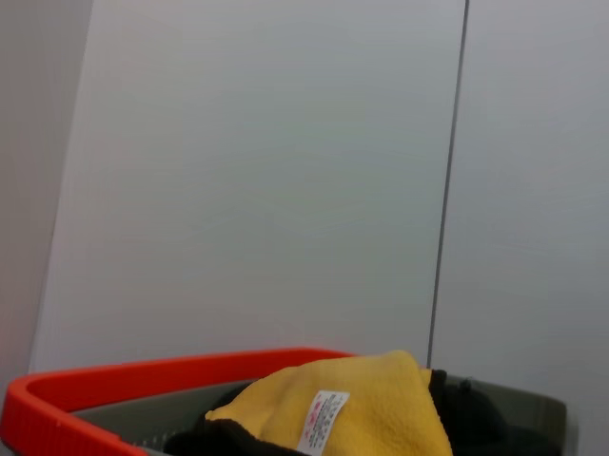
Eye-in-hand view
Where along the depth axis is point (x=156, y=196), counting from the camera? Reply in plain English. From where the picture was taken, point (x=156, y=196) is about 0.505 m away.
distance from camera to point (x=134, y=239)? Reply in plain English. The z-distance from the camera to point (x=134, y=239) is 0.496 m.
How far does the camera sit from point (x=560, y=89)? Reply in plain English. The camera is separated from point (x=560, y=89) by 0.662 m.
